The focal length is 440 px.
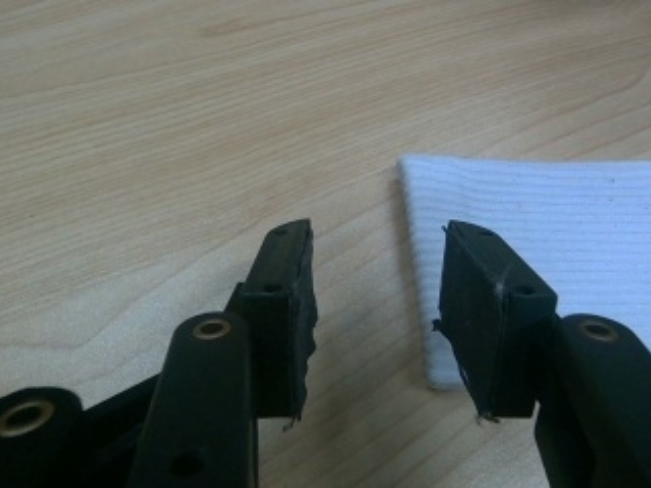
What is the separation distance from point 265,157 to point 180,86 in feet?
0.155

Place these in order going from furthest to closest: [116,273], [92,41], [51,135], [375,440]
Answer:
[92,41] > [51,135] > [116,273] > [375,440]

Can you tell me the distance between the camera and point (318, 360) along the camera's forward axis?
116mm

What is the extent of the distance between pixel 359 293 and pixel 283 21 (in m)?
0.123

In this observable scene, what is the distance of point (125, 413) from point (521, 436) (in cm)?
9.2

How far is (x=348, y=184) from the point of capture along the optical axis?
143mm

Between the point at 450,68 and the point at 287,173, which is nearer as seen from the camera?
the point at 287,173

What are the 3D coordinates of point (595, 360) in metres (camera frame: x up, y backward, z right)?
(-0.016, -0.061, 0.038)

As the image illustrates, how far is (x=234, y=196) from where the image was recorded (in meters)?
0.141

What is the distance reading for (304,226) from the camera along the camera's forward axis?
0.092 metres

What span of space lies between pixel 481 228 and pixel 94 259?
0.108 m

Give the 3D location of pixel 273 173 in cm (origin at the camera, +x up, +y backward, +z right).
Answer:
(2.3, -14.5, -1.7)

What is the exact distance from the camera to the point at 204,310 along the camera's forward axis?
0.123 m

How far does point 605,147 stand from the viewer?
152mm

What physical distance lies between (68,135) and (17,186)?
0.078 ft

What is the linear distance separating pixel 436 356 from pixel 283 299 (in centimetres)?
6.0

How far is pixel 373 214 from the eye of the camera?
13.8cm

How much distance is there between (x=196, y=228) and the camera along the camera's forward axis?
0.443ft

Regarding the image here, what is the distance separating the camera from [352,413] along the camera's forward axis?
110mm

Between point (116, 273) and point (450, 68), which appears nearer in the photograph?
point (116, 273)

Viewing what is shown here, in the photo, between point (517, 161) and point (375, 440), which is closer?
point (375, 440)

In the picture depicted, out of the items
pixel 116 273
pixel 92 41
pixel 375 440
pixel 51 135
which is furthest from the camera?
pixel 92 41

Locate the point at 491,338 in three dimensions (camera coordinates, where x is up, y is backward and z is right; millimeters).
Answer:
(-16, -74, 28)
